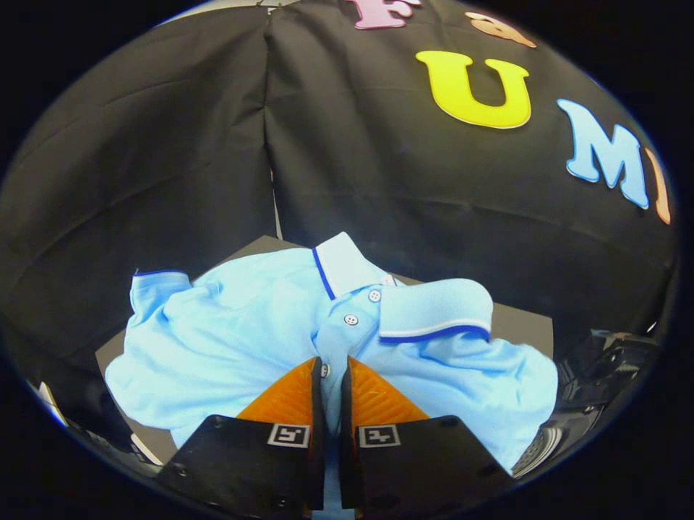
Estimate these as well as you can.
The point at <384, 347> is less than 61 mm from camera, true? No
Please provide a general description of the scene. A light-blue polo shirt lies spread out on a dark surface in front of a black cloth backdrop. Colorful letters are attached to the cloth at the upper right. A gripper with orange and black fingers reaches in from the bottom of the view.
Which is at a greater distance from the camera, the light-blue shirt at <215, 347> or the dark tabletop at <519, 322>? It's the dark tabletop.
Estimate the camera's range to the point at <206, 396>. Close to 101 mm.
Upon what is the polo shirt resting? It is resting on a dark, flat surface.
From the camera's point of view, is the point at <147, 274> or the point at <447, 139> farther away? The more distant is the point at <447, 139>.
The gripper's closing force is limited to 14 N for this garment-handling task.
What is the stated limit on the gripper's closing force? The limit is 14 N.
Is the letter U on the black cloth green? No, the letter U is yellow.
